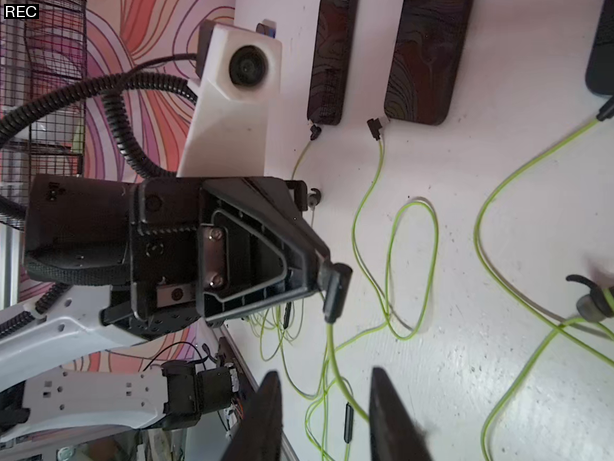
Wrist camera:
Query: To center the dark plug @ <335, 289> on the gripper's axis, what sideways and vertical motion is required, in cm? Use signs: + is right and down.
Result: [+0.2, -0.3]
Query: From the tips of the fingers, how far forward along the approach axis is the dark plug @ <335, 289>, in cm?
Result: 3.3
